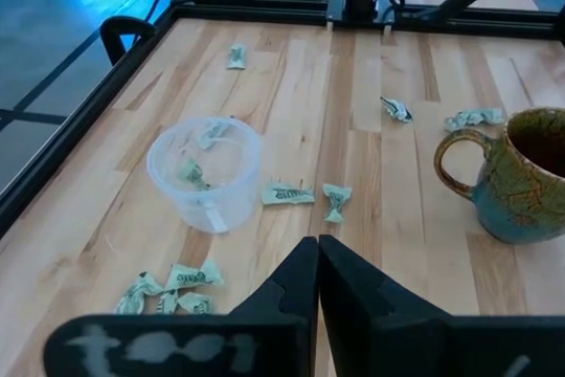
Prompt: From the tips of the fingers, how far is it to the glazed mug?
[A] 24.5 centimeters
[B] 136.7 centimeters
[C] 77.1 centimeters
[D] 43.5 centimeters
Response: A

